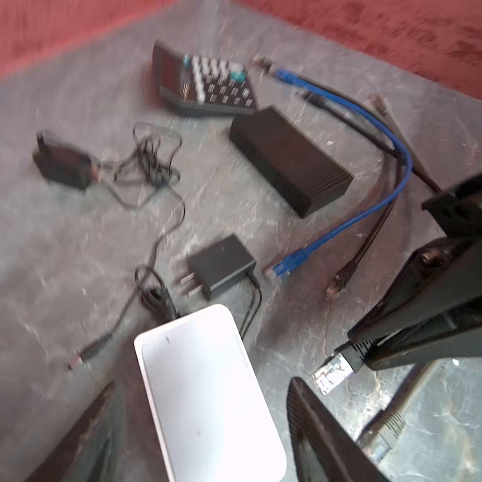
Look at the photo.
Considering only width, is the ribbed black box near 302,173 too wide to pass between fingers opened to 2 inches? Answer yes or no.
yes
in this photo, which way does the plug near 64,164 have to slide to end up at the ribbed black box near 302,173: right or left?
right
